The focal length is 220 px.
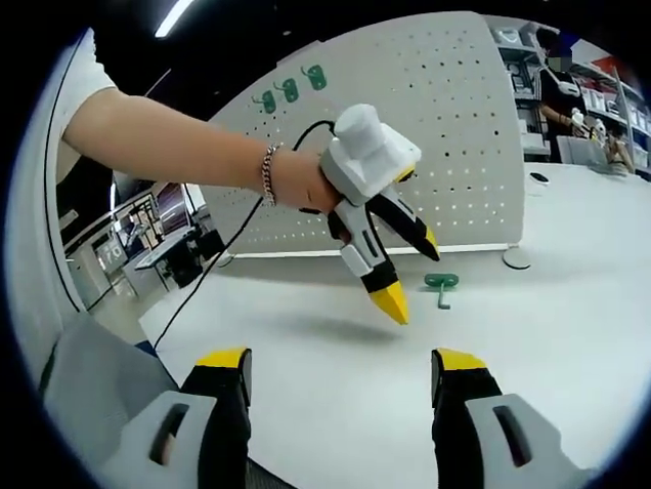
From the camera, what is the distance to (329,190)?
20.2 cm

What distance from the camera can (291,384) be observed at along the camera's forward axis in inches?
7.54

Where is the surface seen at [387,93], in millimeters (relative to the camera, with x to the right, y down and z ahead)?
(81, -208, 236)

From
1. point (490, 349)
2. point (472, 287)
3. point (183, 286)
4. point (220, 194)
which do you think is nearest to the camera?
point (490, 349)

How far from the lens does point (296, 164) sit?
20.2cm

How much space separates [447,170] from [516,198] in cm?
11.5

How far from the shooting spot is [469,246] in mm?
288

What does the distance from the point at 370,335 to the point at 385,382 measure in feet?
0.21

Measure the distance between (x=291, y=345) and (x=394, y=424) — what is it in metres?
0.16

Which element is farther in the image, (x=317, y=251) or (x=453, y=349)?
(x=317, y=251)

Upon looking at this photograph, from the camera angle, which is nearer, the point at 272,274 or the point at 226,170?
the point at 226,170

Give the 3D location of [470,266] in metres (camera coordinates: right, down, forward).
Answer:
(0.209, 0.030, 0.262)

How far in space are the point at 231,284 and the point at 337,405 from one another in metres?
0.38

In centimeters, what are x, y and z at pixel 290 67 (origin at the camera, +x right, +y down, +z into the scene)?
(-6.4, -29.4, 26.7)

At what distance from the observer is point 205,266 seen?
646 mm

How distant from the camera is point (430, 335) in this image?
7.57 inches

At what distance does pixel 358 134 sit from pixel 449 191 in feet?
0.62

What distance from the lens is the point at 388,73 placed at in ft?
0.72

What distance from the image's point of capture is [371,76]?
9.09 inches

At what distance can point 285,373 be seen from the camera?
20.7 cm

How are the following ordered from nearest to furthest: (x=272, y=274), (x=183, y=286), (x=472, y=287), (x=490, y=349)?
1. (x=490, y=349)
2. (x=472, y=287)
3. (x=272, y=274)
4. (x=183, y=286)

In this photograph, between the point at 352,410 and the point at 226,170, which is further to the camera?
the point at 226,170

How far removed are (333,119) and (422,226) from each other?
0.20 metres
